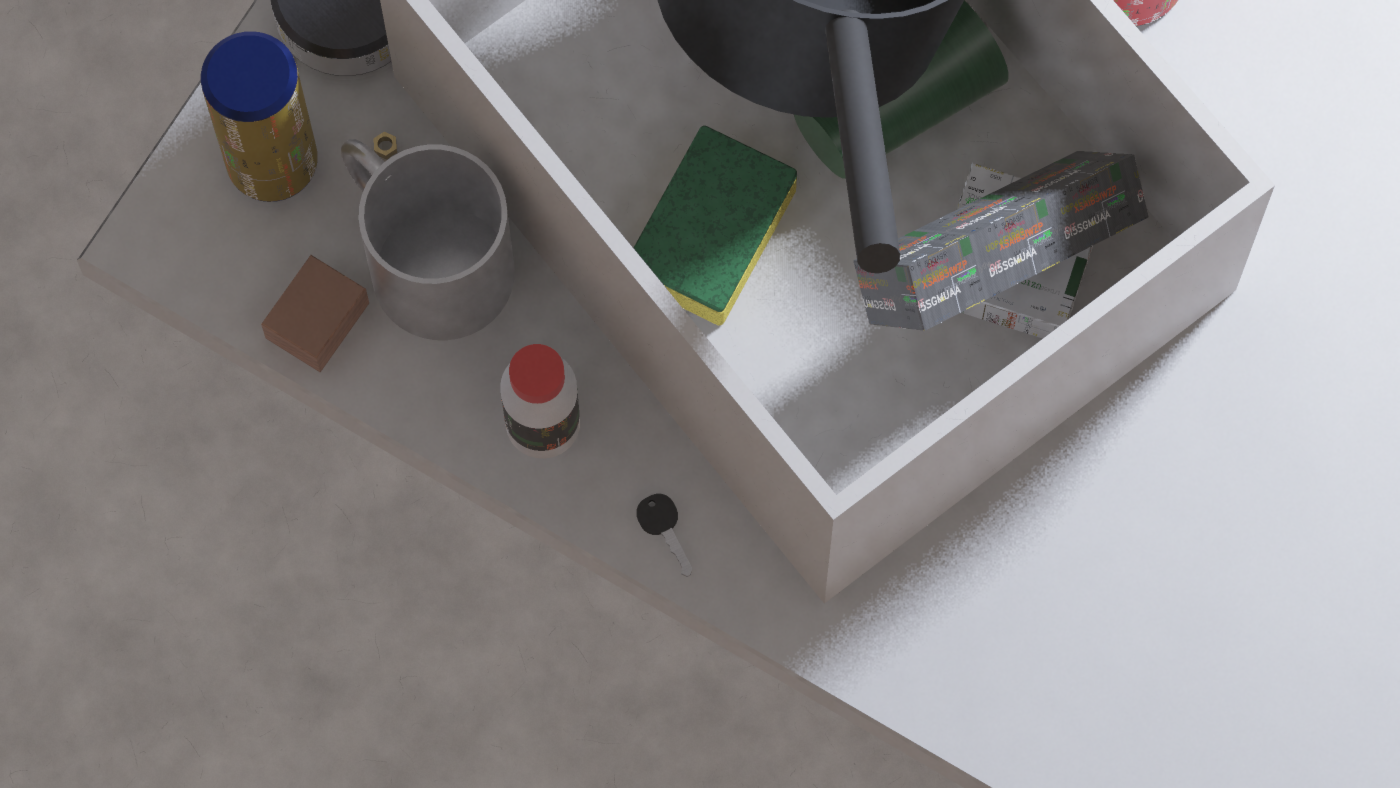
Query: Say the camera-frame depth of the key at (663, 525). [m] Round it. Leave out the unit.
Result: 2.3
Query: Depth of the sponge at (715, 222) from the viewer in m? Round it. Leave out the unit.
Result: 2.4
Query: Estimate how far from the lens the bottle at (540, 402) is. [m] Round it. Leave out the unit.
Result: 2.3
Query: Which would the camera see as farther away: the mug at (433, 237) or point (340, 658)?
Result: point (340, 658)
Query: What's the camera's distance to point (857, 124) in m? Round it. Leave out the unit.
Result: 2.1
